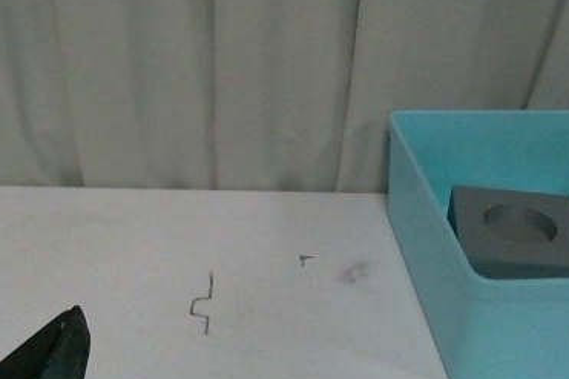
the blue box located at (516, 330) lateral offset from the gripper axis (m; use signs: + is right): 0.143
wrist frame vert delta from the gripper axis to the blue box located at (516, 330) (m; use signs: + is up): -0.194
